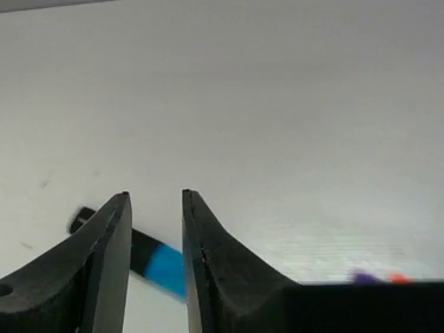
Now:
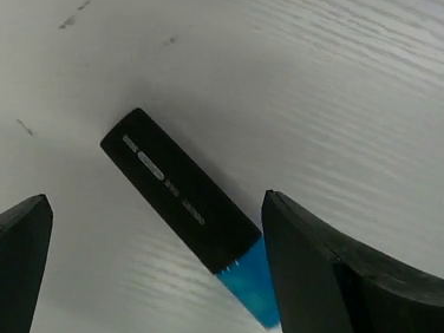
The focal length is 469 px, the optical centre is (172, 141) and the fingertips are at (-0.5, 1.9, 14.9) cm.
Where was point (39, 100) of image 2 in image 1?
[33, 228]
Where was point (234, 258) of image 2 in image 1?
[155, 256]
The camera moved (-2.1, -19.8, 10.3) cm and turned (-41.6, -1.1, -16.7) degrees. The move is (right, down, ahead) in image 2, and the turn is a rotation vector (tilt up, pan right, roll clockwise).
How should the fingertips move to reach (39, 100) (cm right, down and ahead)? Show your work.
Match in image 1: (33, 228)
Lens distortion: small
Without the rotation = (33, 228) rotated by (41.6, 1.1, 16.7) degrees = (53, -191)
Shift in y = -191 - 100 = -291 px
Pixels from centre = -191 - 141 = -332 px
Depth = (focal length * move down - pixels from centre * move ahead) / shift = (469 * (-19.8) - (-332) * 10.3) / (-291) = (-9286.2 - (-3419.6)) / (-291) = -5866.6 / (-291) = 20.2 cm
Right of the camera = (x - centre x) * depth / focal length = (39 - 172) * 20.2 / 469 = -5.7 cm
Down from the camera = (y - centre y) * depth / focal length = (100 - 141) * 20.2 / 469 = -1.8 cm
From the fingertips = (right, down, depth) - fingertips = (-5.7, -1.8, 20.2) - (-0.5, 1.9, 14.9) = (-5.2, -3.7, 5.3) cm
Between the fingers? no
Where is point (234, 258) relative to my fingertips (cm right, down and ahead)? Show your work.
Match in image 1: (155, 256)
Lens distortion: small
Without the rotation = (155, 256) rotated by (41.6, 1.1, 16.7) degrees = (182, -111)
Shift in y = -111 - 258 = -369 px
Pixels from centre = -111 - 141 = -252 px
Depth = (focal length * move down - pixels from centre * move ahead) / shift = (469 * (-19.8) - (-252) * 10.3) / (-369) = (-9286.2 - (-2595.6)) / (-369) = -6690.6 / (-369) = 18.1 cm
Right of the camera = (x - centre x) * depth / focal length = (234 - 172) * 18.1 / 469 = 2.4 cm
Down from the camera = (y - centre y) * depth / focal length = (258 - 141) * 18.1 / 469 = 4.5 cm
From the fingertips = (right, down, depth) - fingertips = (2.4, 4.5, 18.1) - (-0.5, 1.9, 14.9) = (2.9, 2.6, 3.2) cm
Between the fingers? no
